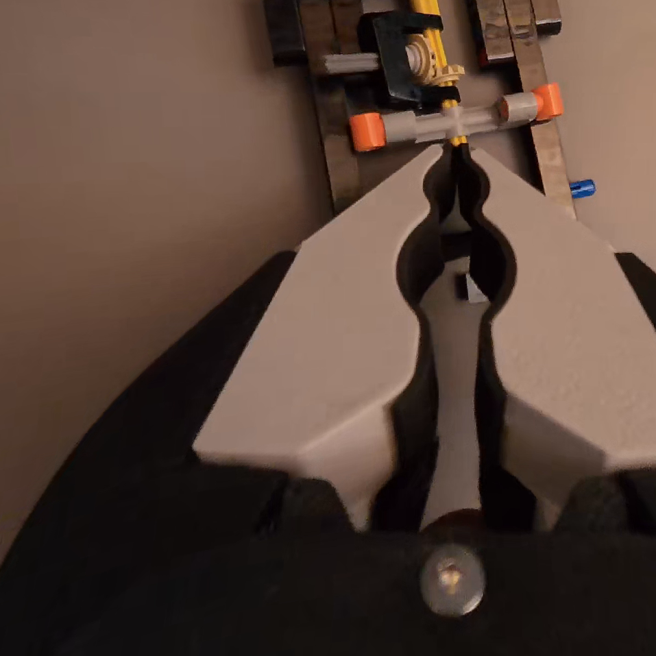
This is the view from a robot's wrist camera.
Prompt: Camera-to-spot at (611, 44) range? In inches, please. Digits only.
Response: 5.3

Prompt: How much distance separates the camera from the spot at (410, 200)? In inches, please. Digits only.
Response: 4.0

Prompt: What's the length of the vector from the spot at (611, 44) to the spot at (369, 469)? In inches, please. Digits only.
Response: 5.4

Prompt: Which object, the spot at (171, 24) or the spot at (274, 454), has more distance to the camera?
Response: spot at (171, 24)

